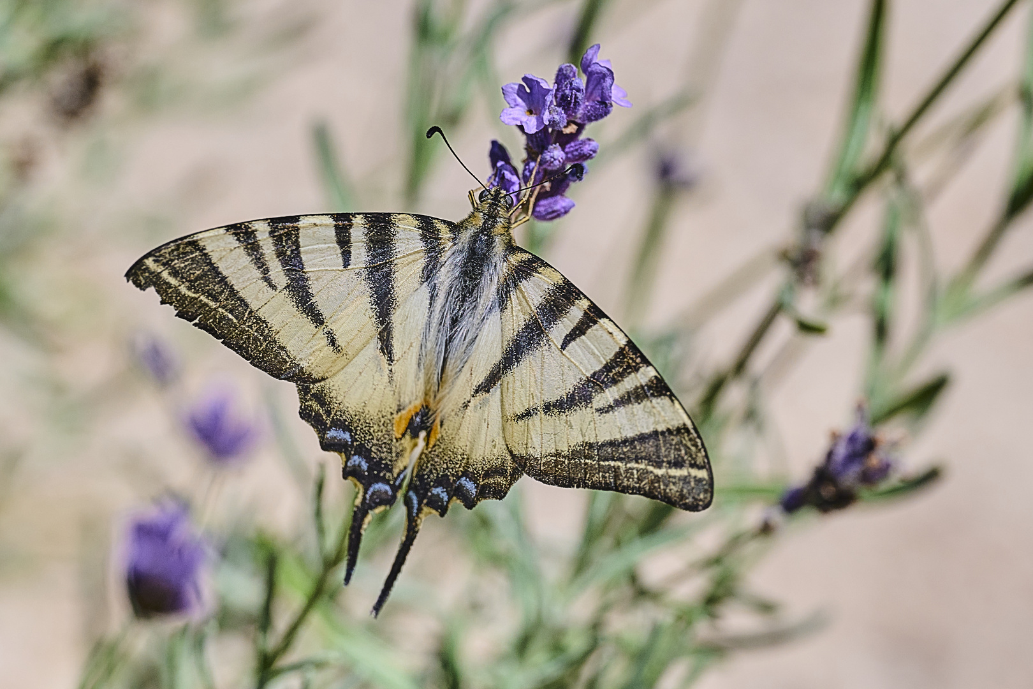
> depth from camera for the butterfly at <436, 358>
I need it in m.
It's 0.160 m away.
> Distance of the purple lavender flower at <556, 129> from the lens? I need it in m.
It's 0.144 m away.
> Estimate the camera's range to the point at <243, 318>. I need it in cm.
15.1 cm from the camera.
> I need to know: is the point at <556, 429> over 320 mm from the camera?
No.
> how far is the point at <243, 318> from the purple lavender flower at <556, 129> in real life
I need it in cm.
I'd say 4.1 cm.
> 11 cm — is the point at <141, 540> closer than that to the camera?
No.
